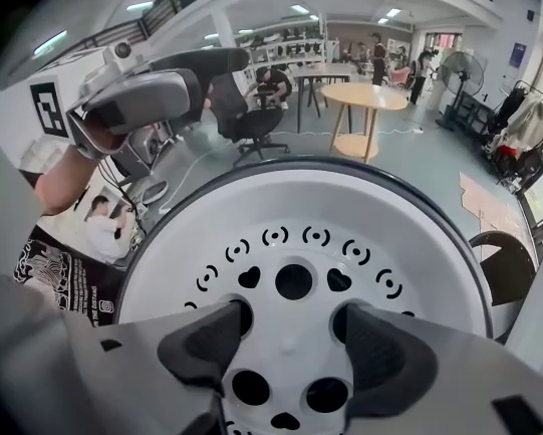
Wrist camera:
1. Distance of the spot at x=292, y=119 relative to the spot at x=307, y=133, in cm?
approx 72.3 centimeters
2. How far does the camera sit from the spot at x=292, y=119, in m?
Close to 2.805 meters.
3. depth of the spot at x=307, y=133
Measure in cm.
Depth: 238.3 centimeters.
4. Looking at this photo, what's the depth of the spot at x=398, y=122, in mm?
2214 millimeters or so.
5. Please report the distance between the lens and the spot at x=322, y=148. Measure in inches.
The camera is 82.2 inches from the spot at x=322, y=148.
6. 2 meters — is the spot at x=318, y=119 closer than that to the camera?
Nope.
